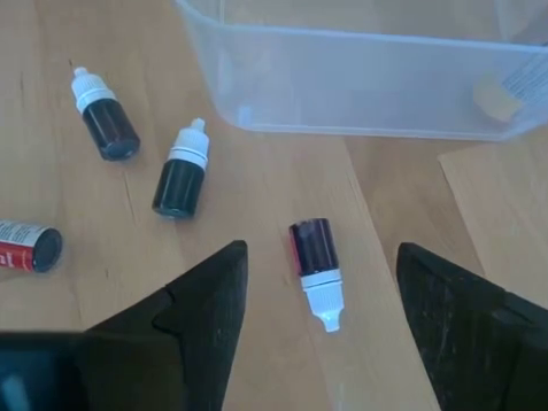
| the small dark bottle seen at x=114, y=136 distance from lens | 167 mm |
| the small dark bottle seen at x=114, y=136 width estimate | 17 mm |
